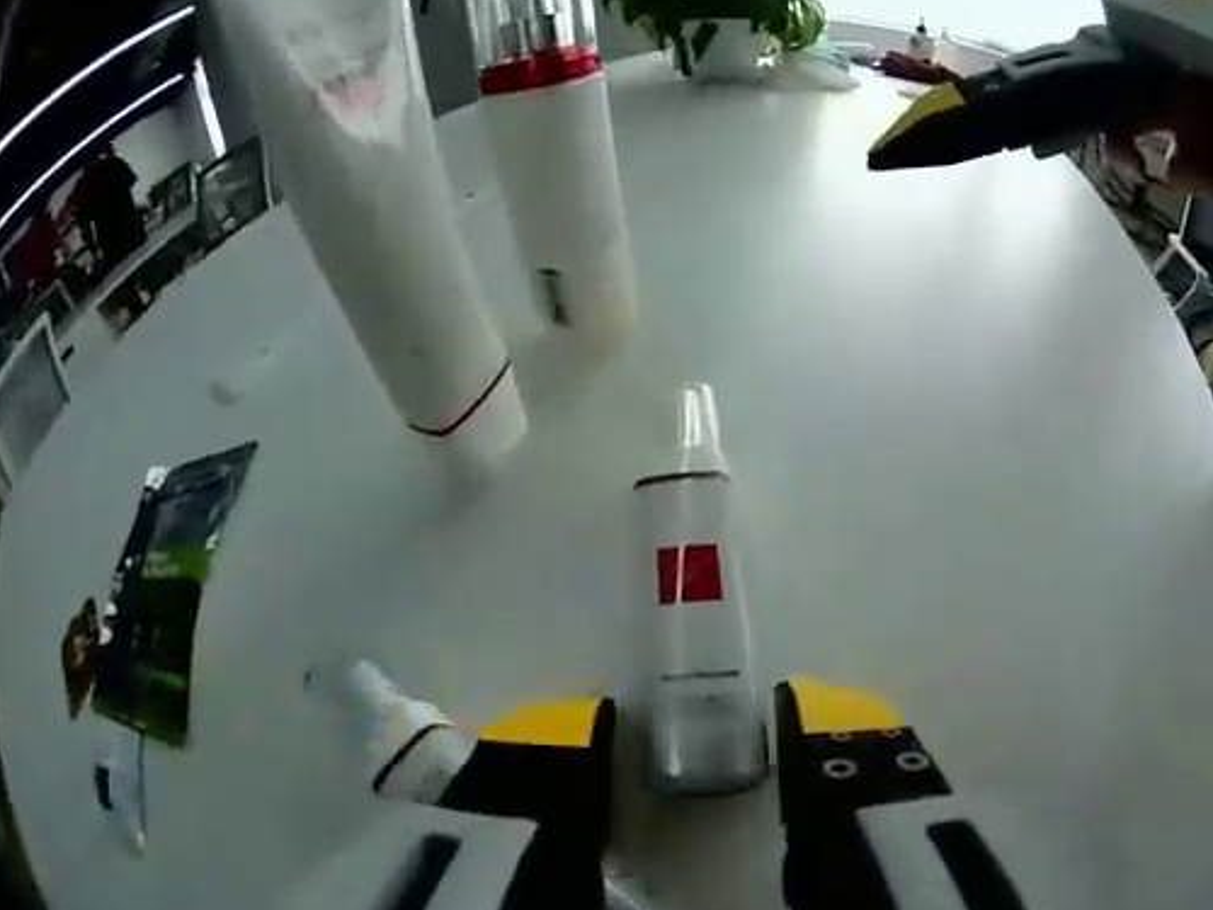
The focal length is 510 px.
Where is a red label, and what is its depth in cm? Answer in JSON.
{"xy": [685, 569], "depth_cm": 12.2}
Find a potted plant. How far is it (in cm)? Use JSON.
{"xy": [702, 15], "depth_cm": 60.9}
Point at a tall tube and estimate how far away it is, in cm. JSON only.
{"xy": [394, 282], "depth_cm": 11.4}
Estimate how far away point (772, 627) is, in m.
0.138
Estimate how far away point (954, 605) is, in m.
0.136
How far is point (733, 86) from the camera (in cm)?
68.9
